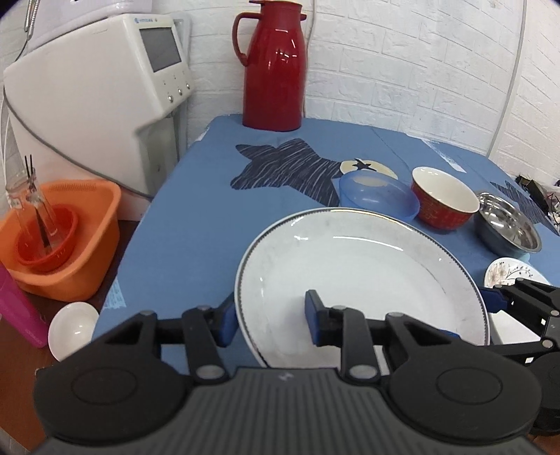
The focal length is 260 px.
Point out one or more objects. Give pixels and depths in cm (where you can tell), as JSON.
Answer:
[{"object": "water dispenser", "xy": [98, 87]}, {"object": "flowered plate", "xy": [511, 273], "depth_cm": 24.5}, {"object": "red bowl", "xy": [445, 203]}, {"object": "blue plastic bowl", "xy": [378, 195], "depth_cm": 33.7}, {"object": "large white plate", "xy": [368, 265], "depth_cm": 19.5}, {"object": "small white bowl", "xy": [71, 329]}]

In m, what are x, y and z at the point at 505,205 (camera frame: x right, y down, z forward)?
(0.363, -0.046, 0.324)

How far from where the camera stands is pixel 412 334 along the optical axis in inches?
3.30

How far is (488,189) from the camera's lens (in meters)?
0.466

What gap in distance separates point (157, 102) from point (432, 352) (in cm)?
48.7

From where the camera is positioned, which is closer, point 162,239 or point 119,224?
point 162,239

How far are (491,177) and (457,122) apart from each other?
0.709ft

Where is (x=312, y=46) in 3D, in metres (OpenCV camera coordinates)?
(0.054, -0.445, 0.505)

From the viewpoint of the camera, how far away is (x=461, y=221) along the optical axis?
11.23 inches

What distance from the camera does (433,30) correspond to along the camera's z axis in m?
0.447

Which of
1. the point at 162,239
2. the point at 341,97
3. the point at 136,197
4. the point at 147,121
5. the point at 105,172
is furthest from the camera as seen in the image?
the point at 341,97

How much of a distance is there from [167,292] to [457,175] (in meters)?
0.590

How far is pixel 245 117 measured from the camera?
53.1 centimetres

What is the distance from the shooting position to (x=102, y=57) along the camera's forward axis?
281 millimetres

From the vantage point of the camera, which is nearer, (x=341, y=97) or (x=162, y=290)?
(x=162, y=290)

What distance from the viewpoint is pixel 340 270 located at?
0.190 metres

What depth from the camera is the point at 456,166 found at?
532 millimetres

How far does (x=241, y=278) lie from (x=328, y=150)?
0.391m
